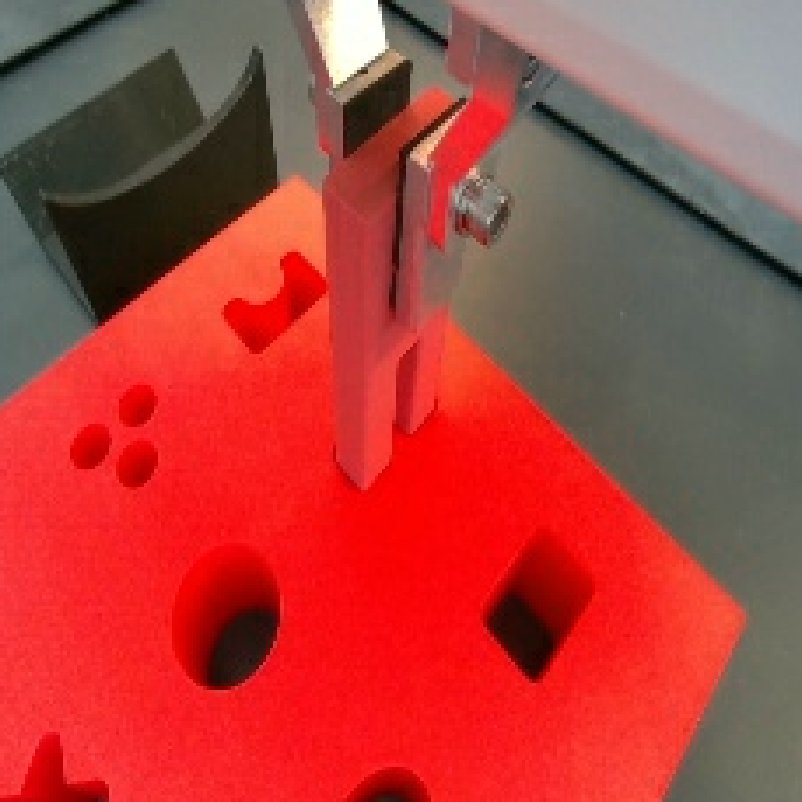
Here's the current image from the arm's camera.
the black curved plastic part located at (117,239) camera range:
26 cm
